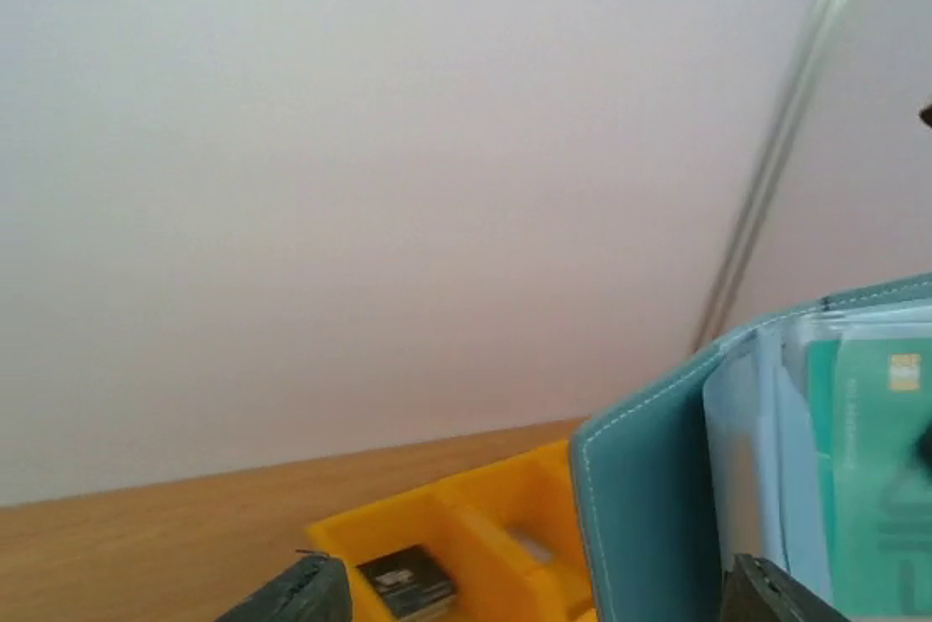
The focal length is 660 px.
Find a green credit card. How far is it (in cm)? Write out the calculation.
Location: (904, 552)
Endpoints: (901, 340), (901, 616)
Span in the image = 616 - 340 = 276 px
Actual span ≈ 8.2 cm
Distance = focal length · actual span / span in the image = 660 · 8.2 / 276 = 19.6 cm
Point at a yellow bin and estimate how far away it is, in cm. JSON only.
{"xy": [513, 606], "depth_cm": 48.8}
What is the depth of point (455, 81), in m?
0.576
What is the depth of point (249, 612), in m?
0.072
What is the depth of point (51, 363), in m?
0.499
